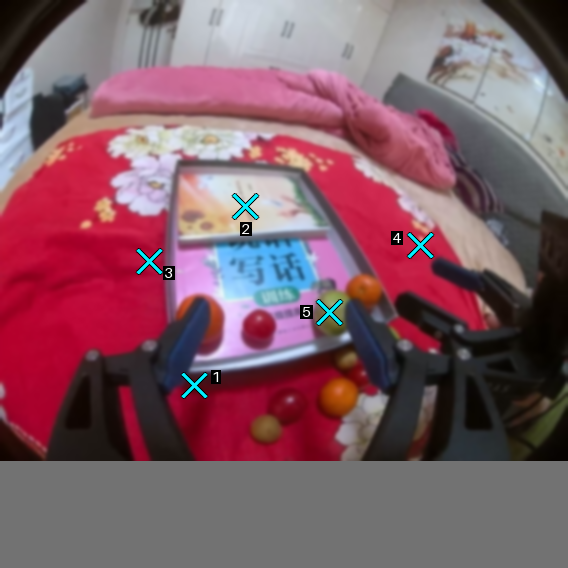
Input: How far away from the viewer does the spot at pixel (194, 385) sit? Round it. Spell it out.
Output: Fourteen centimetres
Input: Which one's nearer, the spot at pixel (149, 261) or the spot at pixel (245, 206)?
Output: The spot at pixel (149, 261)
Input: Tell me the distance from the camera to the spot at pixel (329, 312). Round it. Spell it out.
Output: Nineteen centimetres
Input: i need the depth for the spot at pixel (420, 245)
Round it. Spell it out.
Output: Thirty-seven centimetres
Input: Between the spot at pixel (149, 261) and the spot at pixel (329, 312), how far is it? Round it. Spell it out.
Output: Nineteen centimetres
